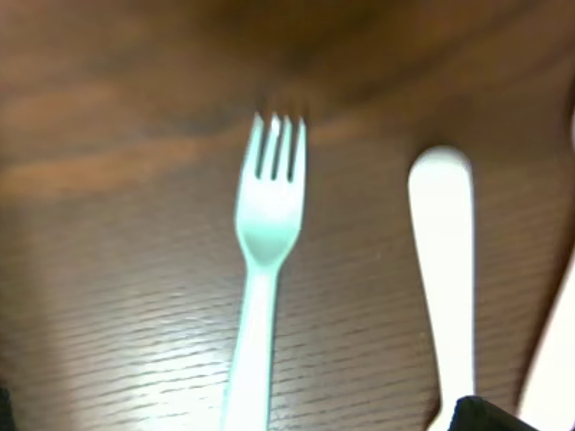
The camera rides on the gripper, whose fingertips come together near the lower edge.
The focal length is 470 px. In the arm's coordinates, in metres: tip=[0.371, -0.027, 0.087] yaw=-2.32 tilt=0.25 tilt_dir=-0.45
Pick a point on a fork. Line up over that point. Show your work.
Fork: at (266, 246)
Going straight down, the gripper lands at: (247, 292)
Gap right in the picture: about 0.008 m
Gap up in the picture: about 0.020 m
Picture right, in the arm's axes = (cos(yaw), sin(yaw)) = (cos(-2.32), sin(-2.32)) = (-0.681, -0.732)
Picture up, in the arm's axes = (-sin(yaw), cos(yaw)) = (0.732, -0.681)
Move = gap right * picture right + gap up * picture up = 0.008 * (-0.681, -0.732) + 0.020 * (0.732, -0.681) = (0.009, -0.019) m
Goal = tip + move = (0.371, -0.027) + (0.009, -0.019) = (0.380, -0.046) m
Distance to move = sqrt(0.009^2 + (-0.019)^2) = 0.021 m
Lined up before the move (within 0.02 m)? 0.021 >= 0.02, so no
